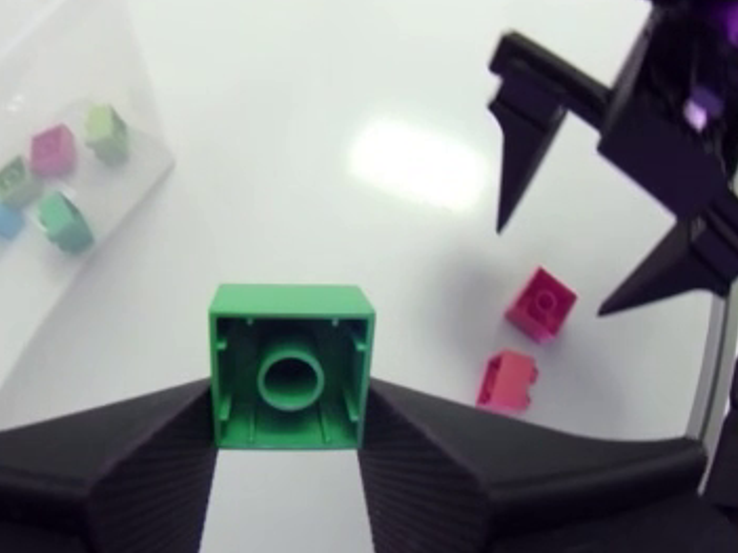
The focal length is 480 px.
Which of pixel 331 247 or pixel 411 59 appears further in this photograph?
pixel 411 59

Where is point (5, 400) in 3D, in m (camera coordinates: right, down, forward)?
(-0.245, 0.090, 0.250)

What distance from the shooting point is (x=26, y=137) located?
6.78 inches

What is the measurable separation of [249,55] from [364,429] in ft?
1.116

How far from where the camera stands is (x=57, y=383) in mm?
257

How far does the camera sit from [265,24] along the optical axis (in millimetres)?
359

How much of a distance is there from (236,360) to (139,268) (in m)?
0.221

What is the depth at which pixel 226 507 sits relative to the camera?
0.242m

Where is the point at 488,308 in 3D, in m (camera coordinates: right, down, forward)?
(0.074, 0.019, 0.287)

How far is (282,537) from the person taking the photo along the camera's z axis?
0.784 feet

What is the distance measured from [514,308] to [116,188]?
0.254m

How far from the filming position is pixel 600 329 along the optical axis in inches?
11.26

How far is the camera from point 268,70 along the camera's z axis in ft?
1.120

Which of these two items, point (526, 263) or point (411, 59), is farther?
point (411, 59)

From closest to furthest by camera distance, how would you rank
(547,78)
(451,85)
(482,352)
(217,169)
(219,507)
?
(547,78) < (219,507) < (482,352) < (217,169) < (451,85)

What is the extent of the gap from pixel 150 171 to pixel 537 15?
1.188 feet

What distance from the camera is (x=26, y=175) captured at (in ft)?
0.612

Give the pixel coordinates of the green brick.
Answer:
(291, 362)

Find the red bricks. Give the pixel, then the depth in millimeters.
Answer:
[539, 301], 275 millimeters
